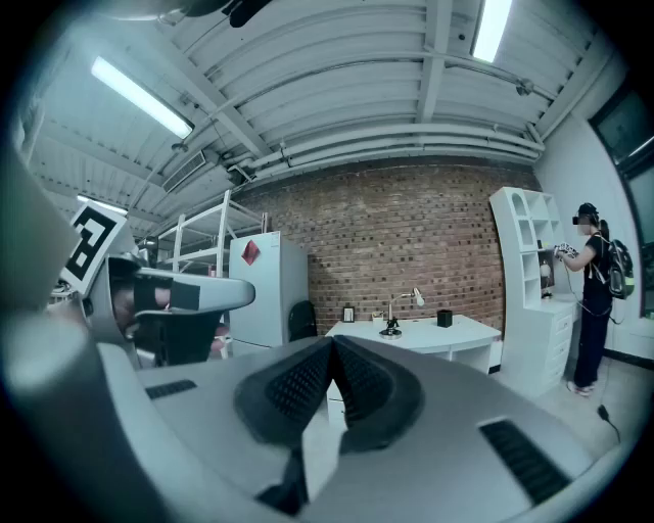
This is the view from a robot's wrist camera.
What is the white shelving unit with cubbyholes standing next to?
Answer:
It stands next to the person wearing a backpack.
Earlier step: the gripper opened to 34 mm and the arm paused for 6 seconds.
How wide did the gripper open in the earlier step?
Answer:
34 mm
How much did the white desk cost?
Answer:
I can't tell the desk's price from a photo.
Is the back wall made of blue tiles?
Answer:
No, it's brown brick.
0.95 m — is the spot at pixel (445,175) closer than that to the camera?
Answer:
No
